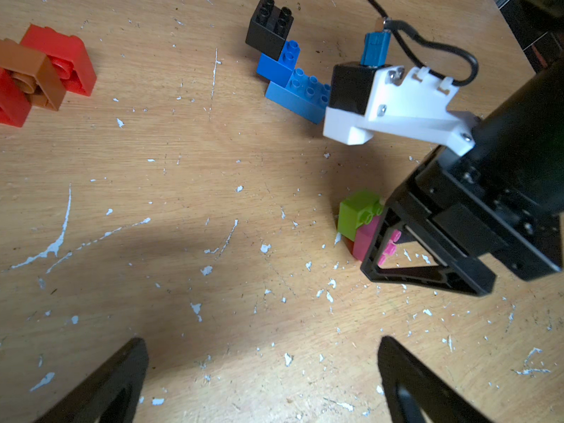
Q1. In the wrist camera, up or down from the end effector centerline, how far is the square red brick at (x=64, y=55) (millimeters)?
A1. 106 mm up

Q2. What lateral and vertical jog brings the TCP onto the line toward the blue brick at (x=279, y=65) (millimeters)?
A2. 20 mm to the right, then 103 mm up

Q3. you're the gripper. is the orange-brown brick at (x=20, y=69) less than 100 mm from your fingertips? Yes or no?
A3. no

Q4. Compute the lateral displacement of the longer light-blue brick at (x=299, y=96) from the center of the fingertips. Measure in millimeters.
A4. 42 mm to the right

Q5. To aim at the black brick at (x=269, y=27), where should the TCP go, across and up or down (millimeters)?
A5. 10 mm to the right, then 128 mm up

Q6. What is the projected distance from the fingertips to the square red brick at (x=64, y=55) along the approach direction (millimeters)?
A6. ~128 mm

Q7. Is the square red brick at (x=64, y=55) left or right of the gripper, and by how much (millimeters)?
A7. 131 mm to the left

Q8. In the wrist image, what vertical offset does the longer light-blue brick at (x=299, y=96) have from the end effector's pointing axis (millimeters)?
A8. 80 mm up

